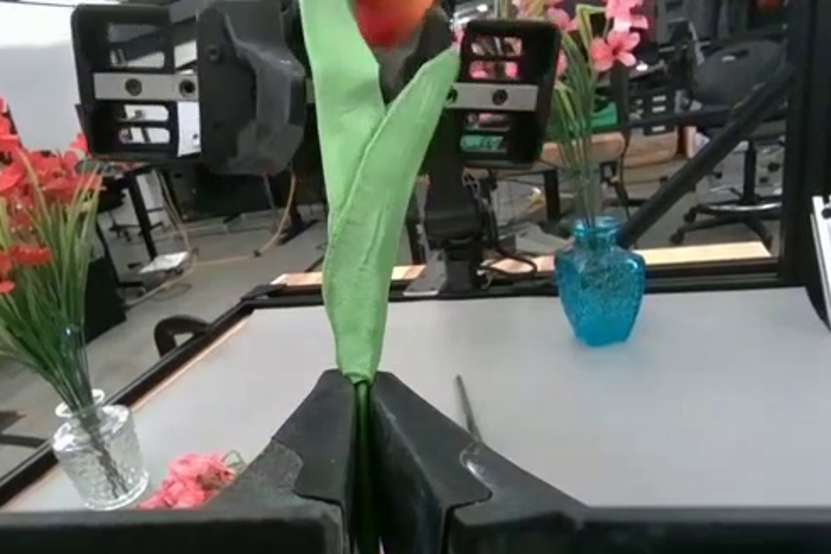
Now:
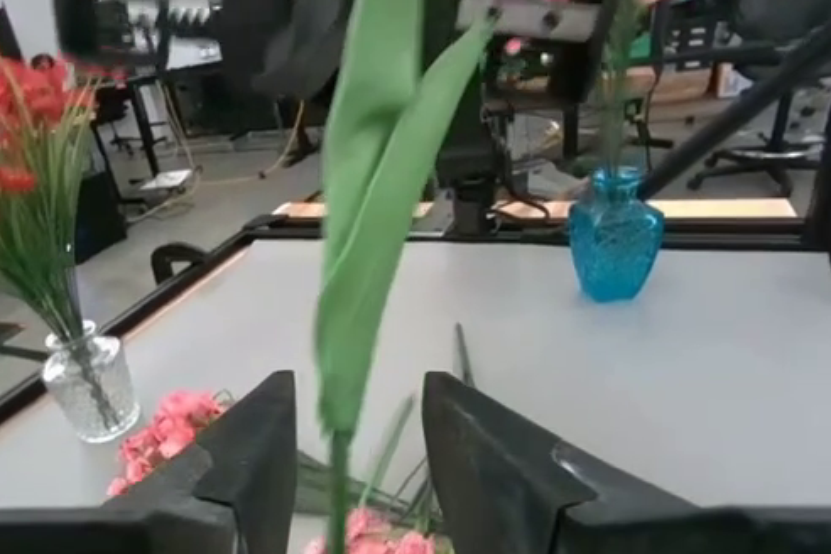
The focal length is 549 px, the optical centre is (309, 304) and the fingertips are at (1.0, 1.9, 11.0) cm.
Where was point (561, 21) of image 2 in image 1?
[508, 97]
